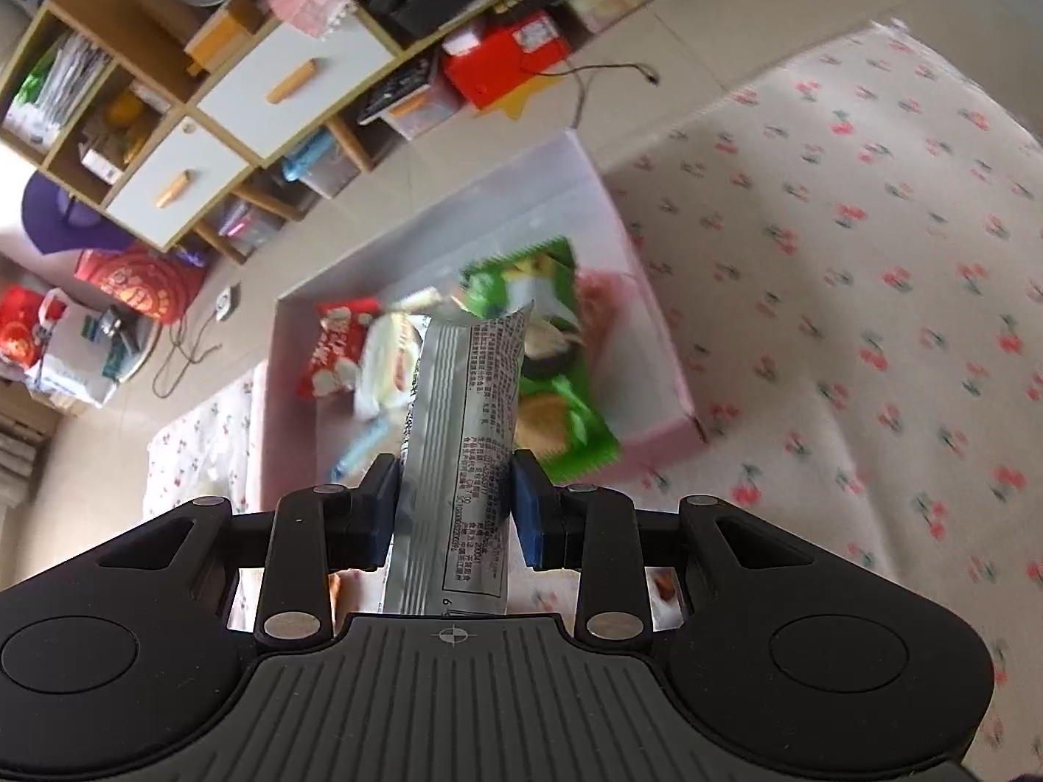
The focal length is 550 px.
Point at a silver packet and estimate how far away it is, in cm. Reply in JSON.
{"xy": [447, 560], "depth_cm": 10.6}
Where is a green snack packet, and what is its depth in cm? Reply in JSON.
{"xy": [562, 427], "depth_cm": 21.4}
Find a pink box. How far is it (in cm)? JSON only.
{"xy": [549, 191], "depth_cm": 34.7}
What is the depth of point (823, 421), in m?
0.20
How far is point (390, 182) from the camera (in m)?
1.12
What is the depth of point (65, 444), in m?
1.83
